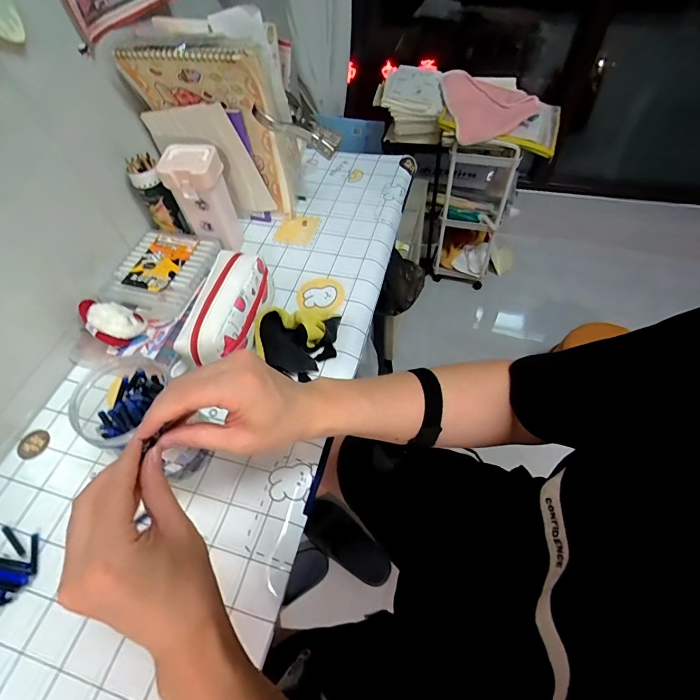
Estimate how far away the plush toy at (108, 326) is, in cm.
57.6
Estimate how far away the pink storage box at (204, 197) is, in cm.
65.4
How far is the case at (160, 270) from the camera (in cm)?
65.8
